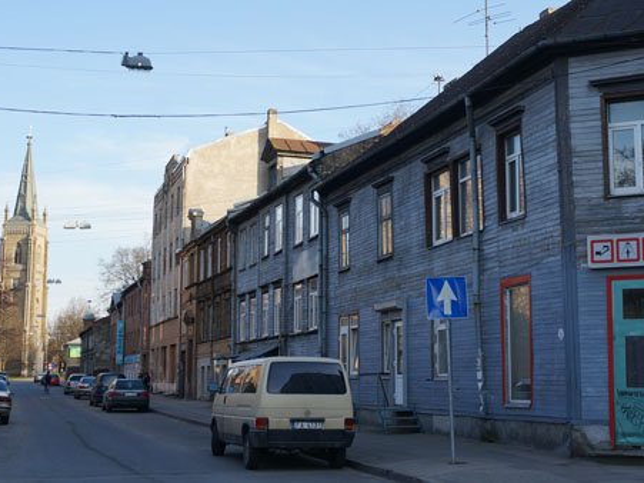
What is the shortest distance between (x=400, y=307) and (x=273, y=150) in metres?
19.5

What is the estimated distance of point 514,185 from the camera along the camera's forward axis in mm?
19136

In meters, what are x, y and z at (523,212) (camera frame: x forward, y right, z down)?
(18.40, 3.98, -0.58)

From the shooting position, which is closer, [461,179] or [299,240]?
[461,179]

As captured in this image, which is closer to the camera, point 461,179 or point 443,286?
point 443,286

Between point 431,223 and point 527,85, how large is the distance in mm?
5815

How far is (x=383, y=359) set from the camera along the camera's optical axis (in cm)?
2578

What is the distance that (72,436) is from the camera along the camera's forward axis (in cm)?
2547

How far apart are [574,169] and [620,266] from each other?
1.92 meters

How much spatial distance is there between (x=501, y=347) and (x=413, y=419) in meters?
4.91

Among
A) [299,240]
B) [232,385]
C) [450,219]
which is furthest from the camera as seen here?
[299,240]

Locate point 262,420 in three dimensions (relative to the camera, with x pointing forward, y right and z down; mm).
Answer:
(15995, -1023, 3059)

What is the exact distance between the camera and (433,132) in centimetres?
2280

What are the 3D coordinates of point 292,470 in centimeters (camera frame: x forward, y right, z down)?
(1633, -52, 400)

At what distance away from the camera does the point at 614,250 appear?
1609cm

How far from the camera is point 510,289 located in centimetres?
1894

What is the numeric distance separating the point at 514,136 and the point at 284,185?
17.4m

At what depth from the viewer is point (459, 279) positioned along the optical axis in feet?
50.9

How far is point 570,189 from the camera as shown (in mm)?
16609

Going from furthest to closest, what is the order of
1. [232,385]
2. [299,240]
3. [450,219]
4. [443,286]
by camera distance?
[299,240] → [450,219] → [232,385] → [443,286]

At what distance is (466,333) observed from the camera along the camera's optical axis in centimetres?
2078

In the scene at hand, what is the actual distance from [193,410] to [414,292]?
59.8 feet

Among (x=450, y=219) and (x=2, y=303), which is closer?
(x=450, y=219)
